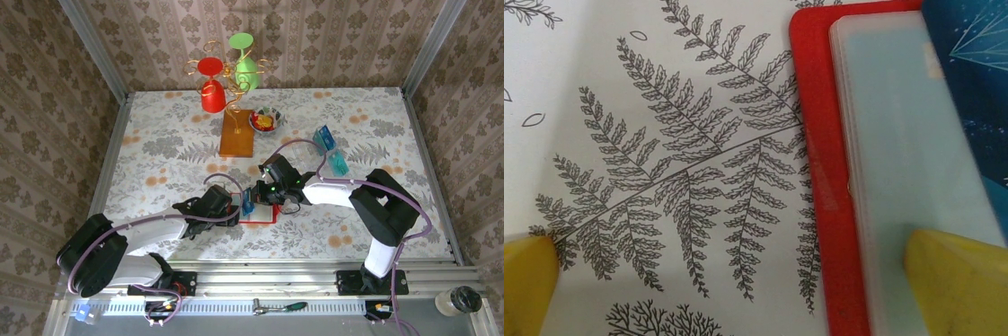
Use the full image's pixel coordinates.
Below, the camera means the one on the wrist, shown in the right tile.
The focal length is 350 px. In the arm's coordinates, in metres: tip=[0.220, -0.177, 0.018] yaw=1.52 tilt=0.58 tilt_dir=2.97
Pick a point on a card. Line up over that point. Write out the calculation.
Card: pixel (972, 77)
Spot straight below the gripper: (728, 245)
Error right in the image: about 0.068 m
Error up in the image: about 0.046 m
Image right, in the arm's axes = (cos(yaw), sin(yaw)) = (cos(1.52), sin(1.52)) = (0.051, 0.999)
Image up, in the arm's axes = (-sin(yaw), cos(yaw)) = (-0.999, 0.051)
Move = error right * image right + error up * image up = 0.068 * (0.051, 0.999) + 0.046 * (-0.999, 0.051) = (-0.042, 0.070) m
Target = tip + move = (0.220, -0.177) + (-0.042, 0.070) = (0.178, -0.107) m
Distance to move = sqrt((-0.042)^2 + 0.070^2) = 0.082 m
Already lined up (within 0.02 m)? 0.082 >= 0.02, so no
